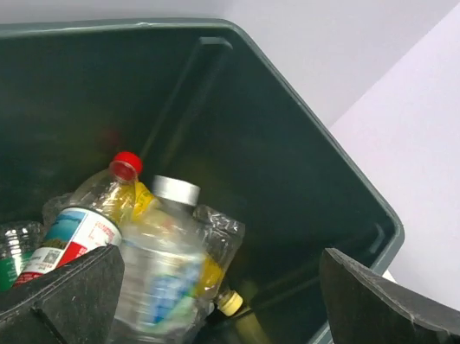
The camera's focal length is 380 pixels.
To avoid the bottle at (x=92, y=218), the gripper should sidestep right.
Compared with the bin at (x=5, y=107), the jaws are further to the right in the image.
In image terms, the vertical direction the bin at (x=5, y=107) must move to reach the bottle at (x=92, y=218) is down.
